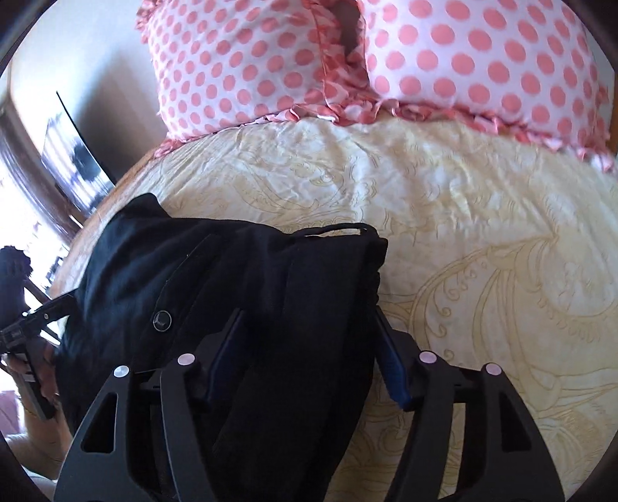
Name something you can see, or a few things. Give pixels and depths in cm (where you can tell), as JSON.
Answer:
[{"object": "button", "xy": [161, 320]}, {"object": "pants", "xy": [232, 293], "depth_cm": 12.3}, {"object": "bedspread", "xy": [483, 270], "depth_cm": 12.2}]

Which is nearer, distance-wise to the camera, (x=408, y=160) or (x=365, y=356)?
(x=365, y=356)

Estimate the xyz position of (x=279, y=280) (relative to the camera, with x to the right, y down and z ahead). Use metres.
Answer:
(-0.016, 0.017, 0.126)

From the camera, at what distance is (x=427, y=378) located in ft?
0.202

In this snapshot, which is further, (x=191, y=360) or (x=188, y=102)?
(x=188, y=102)

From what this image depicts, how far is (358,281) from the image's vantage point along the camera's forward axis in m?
0.118

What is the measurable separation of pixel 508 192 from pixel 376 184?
125mm

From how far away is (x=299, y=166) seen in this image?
23.2 cm

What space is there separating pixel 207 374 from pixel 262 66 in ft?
1.304

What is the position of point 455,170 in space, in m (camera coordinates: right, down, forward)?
(0.134, -0.072, 0.180)

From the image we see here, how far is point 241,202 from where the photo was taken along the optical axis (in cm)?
22.0

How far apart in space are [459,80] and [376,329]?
0.297 metres

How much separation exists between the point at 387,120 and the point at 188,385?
31.2 centimetres

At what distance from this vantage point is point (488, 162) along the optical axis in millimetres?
175

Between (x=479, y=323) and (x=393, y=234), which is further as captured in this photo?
(x=393, y=234)

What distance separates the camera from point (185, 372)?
0.063m

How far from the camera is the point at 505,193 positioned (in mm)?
151

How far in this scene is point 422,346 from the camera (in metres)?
0.106
